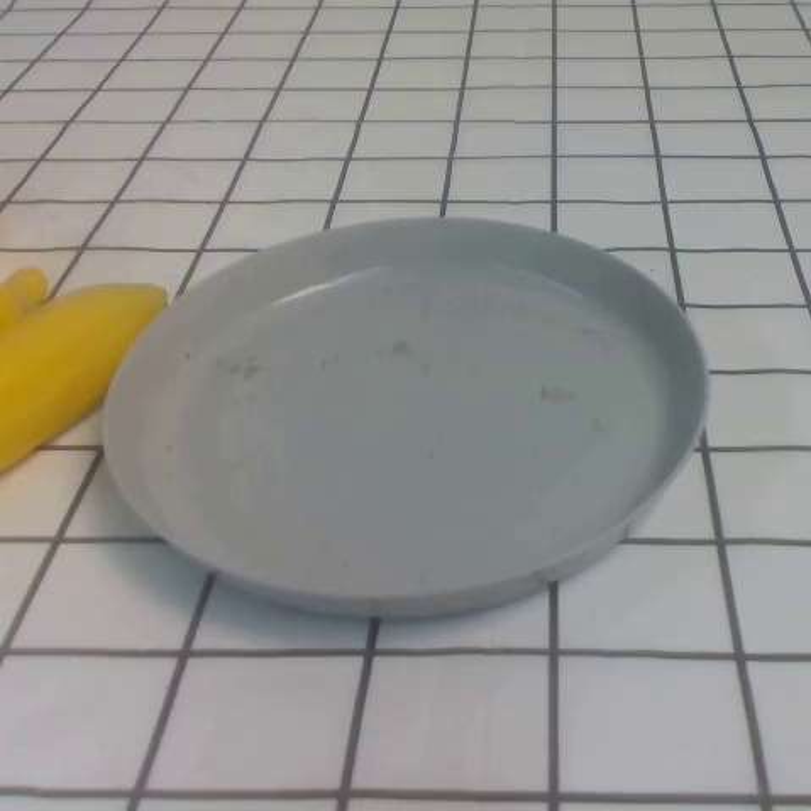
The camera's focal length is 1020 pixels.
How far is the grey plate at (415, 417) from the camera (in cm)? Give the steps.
Physical span ≈ 19.1 cm
Edges: (105, 418), (701, 418)
Span in pixels = 701 − 105 = 596 px
Distance from the camera = focal length × physical span / span in pixels = 1020 × 19.1 / 596 = 32.7 cm
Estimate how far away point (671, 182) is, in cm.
49.9
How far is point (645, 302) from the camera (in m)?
0.39
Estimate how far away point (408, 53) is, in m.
0.62
